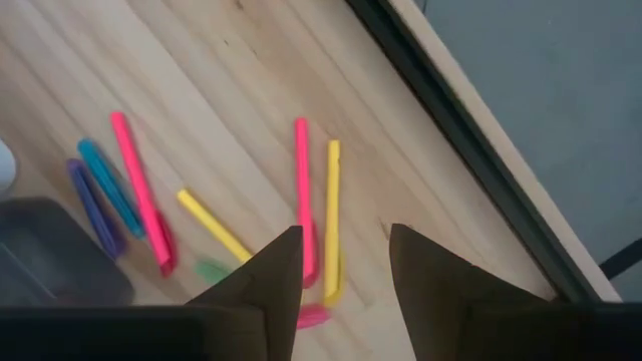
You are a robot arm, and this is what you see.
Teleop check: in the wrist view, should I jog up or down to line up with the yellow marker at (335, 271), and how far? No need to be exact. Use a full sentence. In the eye-in-hand camera, the up/down gap between the gripper's aim and the yellow marker at (335, 271) is 11 centimetres down.
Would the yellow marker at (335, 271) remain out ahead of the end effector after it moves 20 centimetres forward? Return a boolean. False
